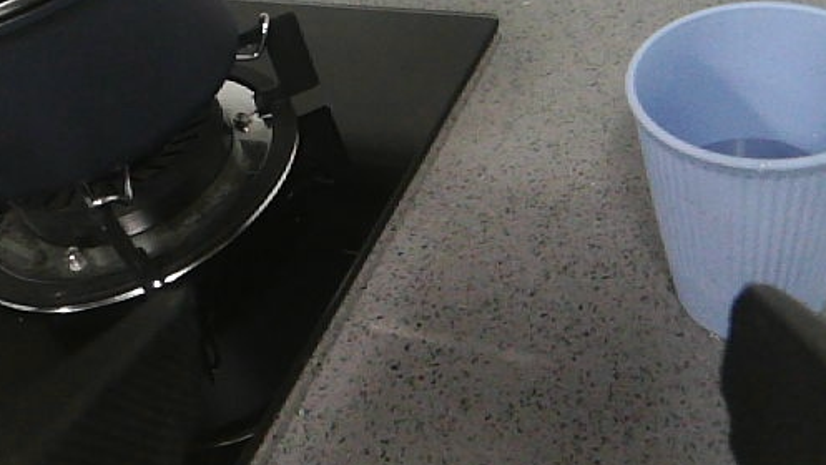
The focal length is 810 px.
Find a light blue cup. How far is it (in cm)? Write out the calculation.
Pixel: (768, 105)
Endpoints: (748, 4), (820, 308)
Span in the image = √((820 − 748)² + (308 − 4)²) = 312 px
Physical span ≈ 11.2 cm
Depth = focal length × physical span ÷ span in the image = 810 × 11.2 ÷ 312 = 29.1 cm
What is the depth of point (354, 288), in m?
0.359
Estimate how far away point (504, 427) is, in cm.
29.8
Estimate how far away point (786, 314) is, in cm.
9.7
